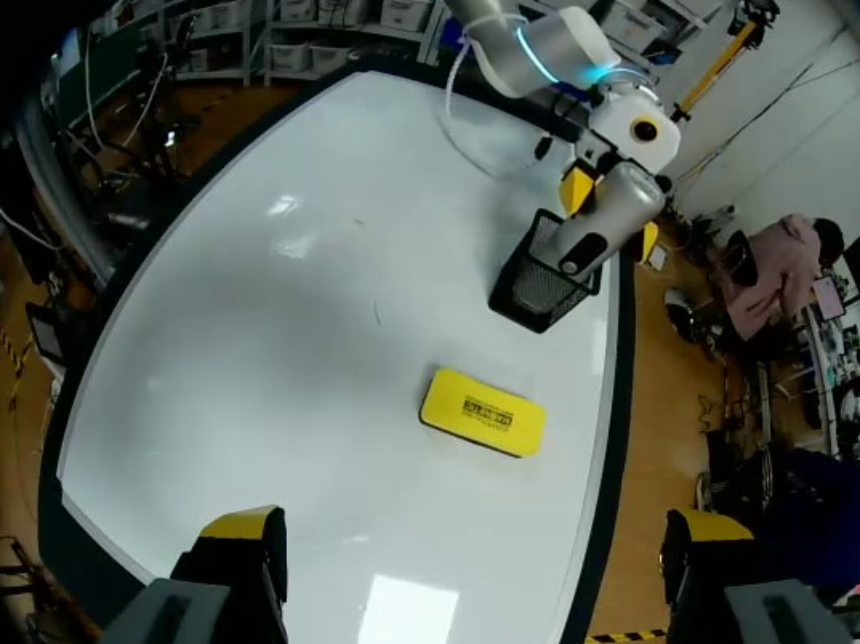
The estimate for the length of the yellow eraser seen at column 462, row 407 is 4 inches.
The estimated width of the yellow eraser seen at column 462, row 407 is 2 inches.
